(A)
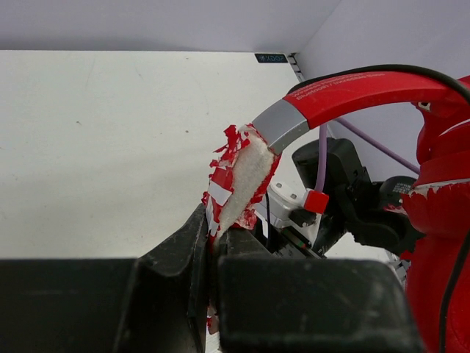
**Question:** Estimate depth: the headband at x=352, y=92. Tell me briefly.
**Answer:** Looks like 0.093 m.

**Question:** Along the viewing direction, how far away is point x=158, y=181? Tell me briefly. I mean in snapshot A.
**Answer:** About 0.543 m from the camera.

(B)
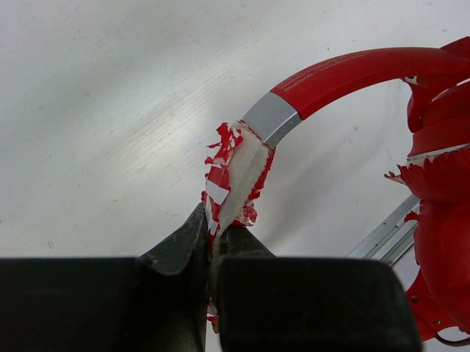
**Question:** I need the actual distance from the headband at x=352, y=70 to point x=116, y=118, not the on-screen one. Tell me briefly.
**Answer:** Straight line: 0.224 m.

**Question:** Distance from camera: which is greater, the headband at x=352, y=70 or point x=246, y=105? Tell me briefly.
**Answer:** I'd go with point x=246, y=105.

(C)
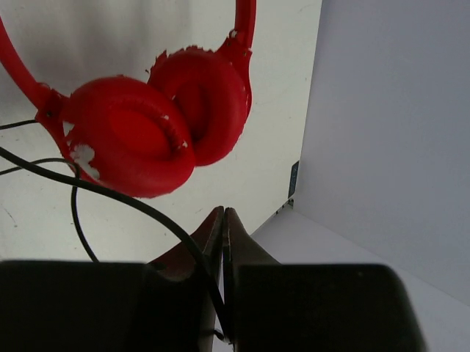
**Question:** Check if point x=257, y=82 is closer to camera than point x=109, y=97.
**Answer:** no

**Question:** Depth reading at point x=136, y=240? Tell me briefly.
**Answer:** I'd say 0.396 m.

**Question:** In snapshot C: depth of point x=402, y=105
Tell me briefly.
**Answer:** 0.494 m from the camera.

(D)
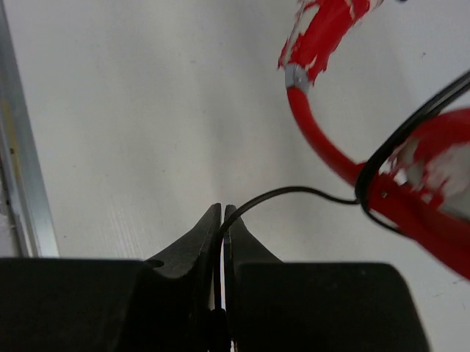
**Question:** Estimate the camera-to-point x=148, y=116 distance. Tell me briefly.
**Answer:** Somewhere near 0.349 m.

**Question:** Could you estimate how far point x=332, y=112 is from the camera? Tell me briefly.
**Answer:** It's roughly 0.380 m from the lens.

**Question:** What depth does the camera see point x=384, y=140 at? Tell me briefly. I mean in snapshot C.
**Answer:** It's 0.548 m away.

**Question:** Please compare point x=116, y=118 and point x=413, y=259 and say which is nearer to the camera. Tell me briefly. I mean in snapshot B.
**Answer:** Point x=116, y=118, it seems.

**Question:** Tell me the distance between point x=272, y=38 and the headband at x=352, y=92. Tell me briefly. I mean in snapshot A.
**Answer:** 0.767 m or so.

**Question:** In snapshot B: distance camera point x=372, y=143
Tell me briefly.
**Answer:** Roughly 0.329 m from the viewpoint.

